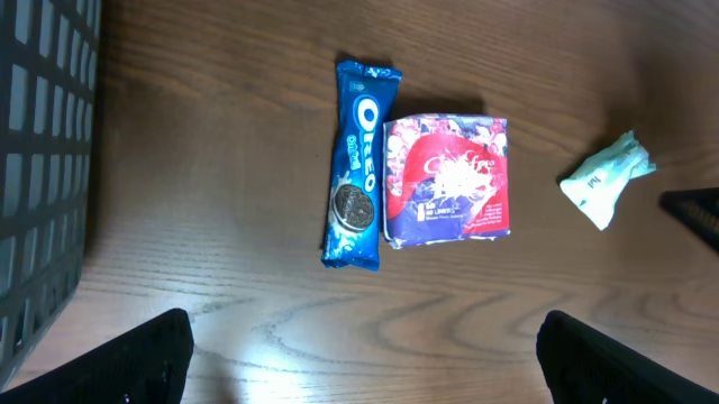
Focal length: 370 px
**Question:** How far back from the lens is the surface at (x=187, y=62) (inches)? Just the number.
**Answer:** 12.2

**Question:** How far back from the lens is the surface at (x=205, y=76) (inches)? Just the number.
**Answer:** 12.5

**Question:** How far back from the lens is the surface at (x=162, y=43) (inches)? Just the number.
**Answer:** 11.9

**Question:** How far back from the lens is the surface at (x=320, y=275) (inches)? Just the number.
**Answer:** 14.6

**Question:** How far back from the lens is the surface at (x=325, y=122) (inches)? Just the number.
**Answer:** 14.0

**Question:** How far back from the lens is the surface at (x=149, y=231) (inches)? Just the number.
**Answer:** 12.4

